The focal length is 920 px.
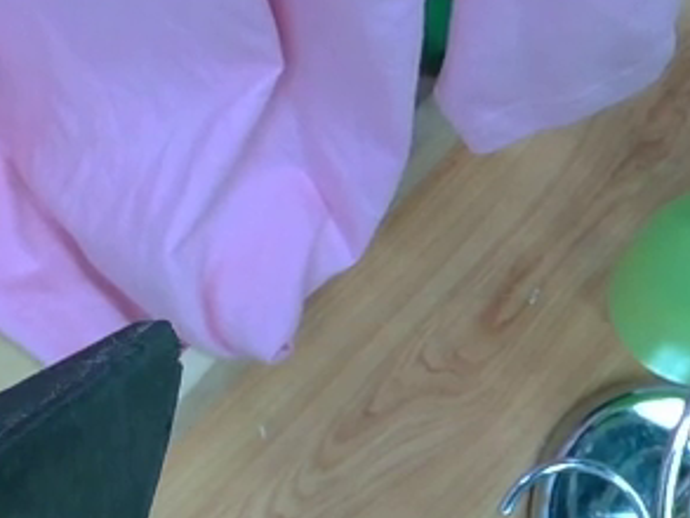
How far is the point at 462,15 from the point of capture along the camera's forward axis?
329mm

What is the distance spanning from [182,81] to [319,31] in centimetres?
8.3

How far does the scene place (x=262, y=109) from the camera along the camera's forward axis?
0.381 meters

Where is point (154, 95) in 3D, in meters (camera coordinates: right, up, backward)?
(-0.084, 0.073, -0.421)

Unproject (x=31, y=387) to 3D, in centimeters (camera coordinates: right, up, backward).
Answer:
(-3.8, -1.6, -11.8)

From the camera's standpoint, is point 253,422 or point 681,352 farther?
point 253,422

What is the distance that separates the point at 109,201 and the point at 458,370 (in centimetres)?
20.2

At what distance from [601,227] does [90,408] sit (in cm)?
43.7

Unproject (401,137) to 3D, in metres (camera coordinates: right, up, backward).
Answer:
(0.024, 0.050, -0.379)

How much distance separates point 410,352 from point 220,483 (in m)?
0.123

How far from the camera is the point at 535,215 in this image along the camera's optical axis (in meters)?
0.521

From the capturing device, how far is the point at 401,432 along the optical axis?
0.500m

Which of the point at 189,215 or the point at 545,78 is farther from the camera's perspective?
the point at 189,215

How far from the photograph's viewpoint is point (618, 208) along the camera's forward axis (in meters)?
0.518

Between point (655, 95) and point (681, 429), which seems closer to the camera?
point (681, 429)

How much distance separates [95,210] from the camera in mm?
470

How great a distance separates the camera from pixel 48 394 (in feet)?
0.374

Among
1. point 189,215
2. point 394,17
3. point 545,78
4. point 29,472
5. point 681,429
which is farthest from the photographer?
point 189,215

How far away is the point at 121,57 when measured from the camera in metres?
0.410

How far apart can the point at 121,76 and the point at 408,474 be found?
249 mm

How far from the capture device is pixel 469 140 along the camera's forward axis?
1.273ft

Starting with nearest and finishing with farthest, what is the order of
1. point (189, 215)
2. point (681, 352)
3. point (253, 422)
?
1. point (681, 352)
2. point (189, 215)
3. point (253, 422)

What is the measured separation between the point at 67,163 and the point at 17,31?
8.2cm
